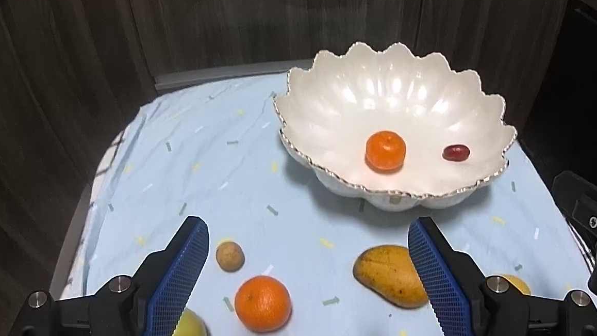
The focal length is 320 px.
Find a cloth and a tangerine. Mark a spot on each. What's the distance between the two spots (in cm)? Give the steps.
Cloth: pixel (219, 158), depth ~ 38.1 cm
Tangerine: pixel (385, 150), depth ~ 33.4 cm
Gap in the image plane ~ 19.3 cm
Depth gap = 38.1 - 33.4 = 4.7 cm
Total distance = sqrt(gap in the image plane**2 + depth gap**2) = sqrt(19.3**2 + 4.7**2) = 19.9 cm
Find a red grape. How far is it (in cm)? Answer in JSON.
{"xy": [455, 152], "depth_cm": 35.2}
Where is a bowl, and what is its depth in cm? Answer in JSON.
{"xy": [394, 91], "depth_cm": 45.0}
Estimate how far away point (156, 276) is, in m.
0.08
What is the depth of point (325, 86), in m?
0.43
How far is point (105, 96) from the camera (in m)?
0.65
